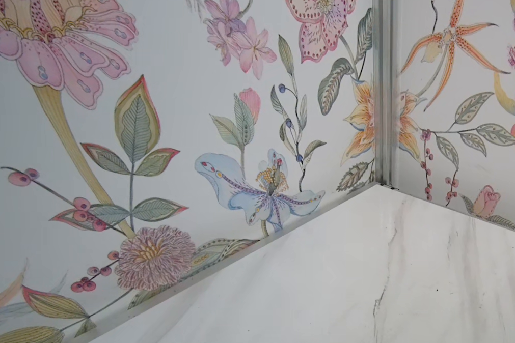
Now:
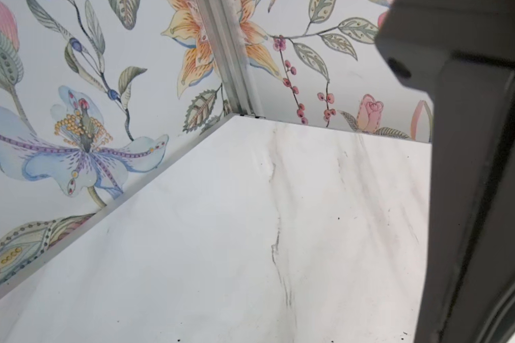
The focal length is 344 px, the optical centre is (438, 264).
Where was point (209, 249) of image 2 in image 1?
[327, 290]
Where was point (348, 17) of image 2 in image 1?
[487, 122]
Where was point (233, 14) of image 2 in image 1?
[396, 110]
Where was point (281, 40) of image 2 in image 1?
[428, 133]
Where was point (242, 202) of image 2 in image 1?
[363, 257]
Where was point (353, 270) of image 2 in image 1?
out of view
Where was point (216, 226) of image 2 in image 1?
[338, 272]
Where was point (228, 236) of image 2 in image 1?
[345, 283]
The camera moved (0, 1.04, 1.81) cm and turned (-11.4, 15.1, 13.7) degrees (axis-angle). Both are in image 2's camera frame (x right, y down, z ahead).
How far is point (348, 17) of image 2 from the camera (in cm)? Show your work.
Match in image 1: (487, 122)
Lens distortion: small, but non-square pixels can throw off triangulation
Depth by eye ≈ 56.4 cm
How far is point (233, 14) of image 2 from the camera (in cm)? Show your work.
Match in image 1: (396, 110)
Lens distortion: small, but non-square pixels can throw off triangulation
Depth by eye ≈ 58.2 cm
